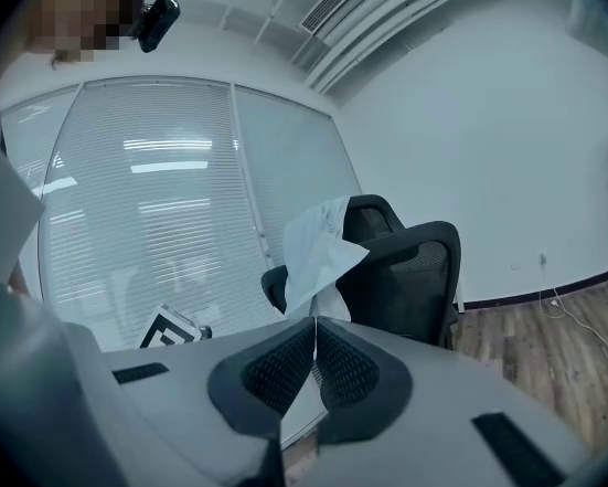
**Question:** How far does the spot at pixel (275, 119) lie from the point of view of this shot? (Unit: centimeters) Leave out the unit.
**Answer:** 110.7

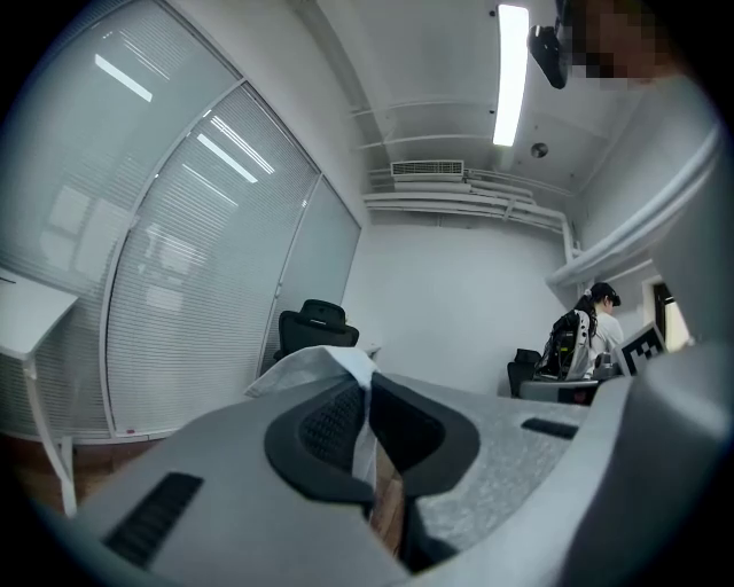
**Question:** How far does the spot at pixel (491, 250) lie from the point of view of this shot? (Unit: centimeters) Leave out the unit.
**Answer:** 214.3

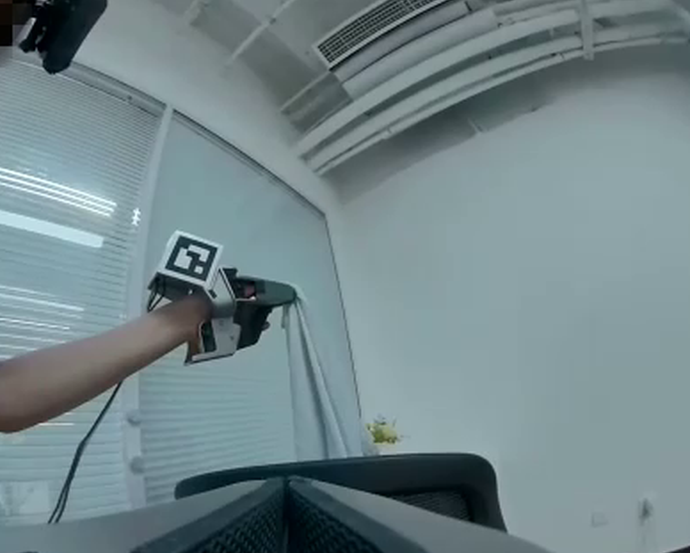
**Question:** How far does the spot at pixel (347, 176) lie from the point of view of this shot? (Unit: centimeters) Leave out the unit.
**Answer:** 225.9

